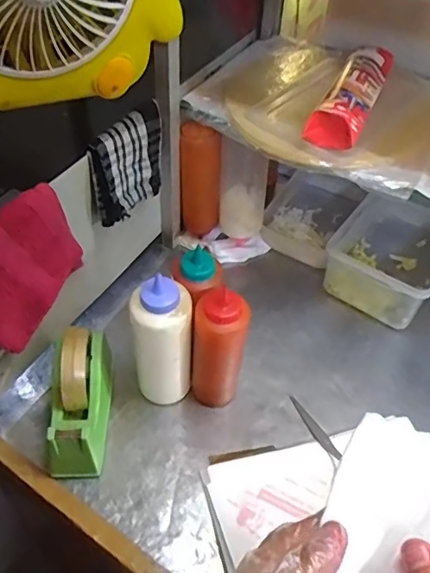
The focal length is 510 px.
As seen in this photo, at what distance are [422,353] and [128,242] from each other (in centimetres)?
43.0

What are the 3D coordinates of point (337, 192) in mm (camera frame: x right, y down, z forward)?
(210, -166, 904)

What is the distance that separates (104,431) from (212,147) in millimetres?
398

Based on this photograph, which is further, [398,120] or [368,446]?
[398,120]

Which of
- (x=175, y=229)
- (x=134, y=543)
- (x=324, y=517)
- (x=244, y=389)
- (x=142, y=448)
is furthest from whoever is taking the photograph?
(x=175, y=229)

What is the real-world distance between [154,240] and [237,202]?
5.74 inches

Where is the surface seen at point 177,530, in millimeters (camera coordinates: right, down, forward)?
(-43, 266, 588)

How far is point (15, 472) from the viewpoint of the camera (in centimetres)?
60.0

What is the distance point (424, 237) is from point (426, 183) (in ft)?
0.944

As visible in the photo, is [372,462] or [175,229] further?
[175,229]

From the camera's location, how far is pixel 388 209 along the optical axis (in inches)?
35.90

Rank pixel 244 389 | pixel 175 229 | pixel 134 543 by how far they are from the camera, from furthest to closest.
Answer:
pixel 175 229
pixel 244 389
pixel 134 543

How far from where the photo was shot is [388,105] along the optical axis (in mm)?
666

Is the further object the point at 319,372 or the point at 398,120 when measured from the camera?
the point at 319,372

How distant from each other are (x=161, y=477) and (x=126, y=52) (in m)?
0.473

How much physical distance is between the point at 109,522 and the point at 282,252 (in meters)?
0.458

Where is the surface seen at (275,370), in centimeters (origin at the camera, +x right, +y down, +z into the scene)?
(7.8, 11.0, 70.7)

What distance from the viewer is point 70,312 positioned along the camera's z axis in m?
0.693

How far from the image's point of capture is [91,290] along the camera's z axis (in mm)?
707

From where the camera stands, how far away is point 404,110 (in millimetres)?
667

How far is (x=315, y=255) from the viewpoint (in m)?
0.827

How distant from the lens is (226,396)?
66.6 cm

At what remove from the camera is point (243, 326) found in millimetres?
557
